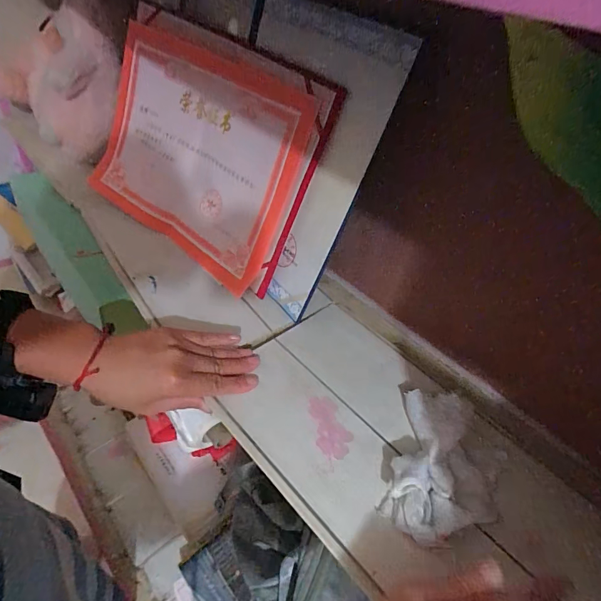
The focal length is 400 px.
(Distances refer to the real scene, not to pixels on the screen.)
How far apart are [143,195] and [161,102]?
12.1 cm

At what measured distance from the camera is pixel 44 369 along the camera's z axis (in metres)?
0.316

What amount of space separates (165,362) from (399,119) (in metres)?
0.287

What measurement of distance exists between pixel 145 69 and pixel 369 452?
0.521m

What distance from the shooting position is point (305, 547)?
41.7 centimetres

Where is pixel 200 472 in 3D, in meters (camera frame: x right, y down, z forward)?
(-0.145, 0.251, 0.577)

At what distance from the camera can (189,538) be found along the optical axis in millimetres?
543

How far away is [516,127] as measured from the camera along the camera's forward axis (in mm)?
337

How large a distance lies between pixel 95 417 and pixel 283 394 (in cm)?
43.4

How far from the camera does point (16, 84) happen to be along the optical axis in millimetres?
683

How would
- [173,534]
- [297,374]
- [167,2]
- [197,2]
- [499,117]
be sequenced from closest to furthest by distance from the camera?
[499,117] → [297,374] → [197,2] → [167,2] → [173,534]

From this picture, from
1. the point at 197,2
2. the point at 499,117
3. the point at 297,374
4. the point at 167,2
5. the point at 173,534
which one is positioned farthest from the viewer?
the point at 173,534

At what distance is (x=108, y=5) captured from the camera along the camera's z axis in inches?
22.68

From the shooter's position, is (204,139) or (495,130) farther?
(204,139)

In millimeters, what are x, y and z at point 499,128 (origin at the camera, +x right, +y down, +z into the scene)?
(169, -146, 338)

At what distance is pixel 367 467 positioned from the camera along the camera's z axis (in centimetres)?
34.3

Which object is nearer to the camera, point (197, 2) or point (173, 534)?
point (197, 2)

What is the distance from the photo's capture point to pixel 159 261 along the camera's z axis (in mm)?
521

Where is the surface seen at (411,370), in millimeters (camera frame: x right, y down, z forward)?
(121, 76, 431)

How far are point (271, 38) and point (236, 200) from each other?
0.180 meters

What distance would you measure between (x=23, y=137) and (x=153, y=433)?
1.981 ft

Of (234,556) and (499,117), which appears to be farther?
(234,556)

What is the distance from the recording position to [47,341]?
0.318 meters
